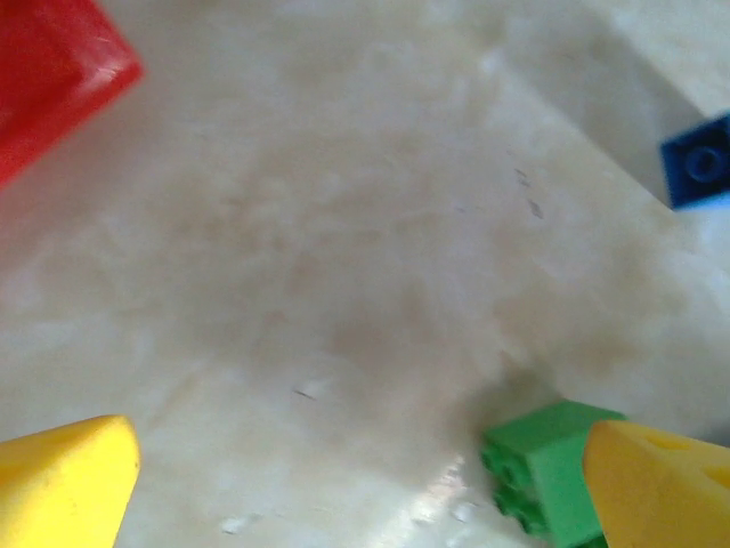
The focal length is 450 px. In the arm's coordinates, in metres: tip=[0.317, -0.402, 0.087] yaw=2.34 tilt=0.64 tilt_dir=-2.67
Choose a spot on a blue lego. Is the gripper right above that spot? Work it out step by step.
Blue lego: pixel (697, 169)
Spot straight below the gripper: (318, 402)
Gap right in the image ≈ 0.155 m
Gap up in the image ≈ 0.094 m
Image right, in the arm's axes = (cos(yaw), sin(yaw)) = (cos(2.34), sin(2.34)) = (-0.696, 0.718)
Image up, in the arm's axes = (-sin(yaw), cos(yaw)) = (-0.718, -0.696)
Move = gap right × image right + gap up × image up = 0.155 × (-0.696, 0.718) + 0.094 × (-0.718, -0.696) = (-0.175, 0.046) m
Target = tip + move = (0.317, -0.402) + (-0.175, 0.046) = (0.142, -0.356) m
Distance to move = √((-0.175)² + 0.046²) = 0.181 m
Lined up (within 0.02 m)? 0.181 ≥ 0.02, so no
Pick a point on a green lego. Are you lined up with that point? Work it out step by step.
Green lego: pixel (545, 458)
Spot straight below the gripper: (318, 402)
Gap right in the image ≈ 0.067 m
Gap up in the image ≈ -0.015 m
Image right, in the arm's axes = (cos(yaw), sin(yaw)) = (cos(2.34), sin(2.34)) = (-0.696, 0.718)
Image up, in the arm's axes = (-sin(yaw), cos(yaw)) = (-0.718, -0.696)
Move = gap right × image right + gap up × image up = 0.067 × (-0.696, 0.718) + (-0.015) × (-0.718, -0.696) = (-0.036, 0.059) m
Target = tip + move = (0.317, -0.402) + (-0.036, 0.059) = (0.281, -0.343) m
Distance to move = √((-0.036)² + 0.059²) = 0.069 m
Lined up (within 0.02 m)? 0.069 ≥ 0.02, so no
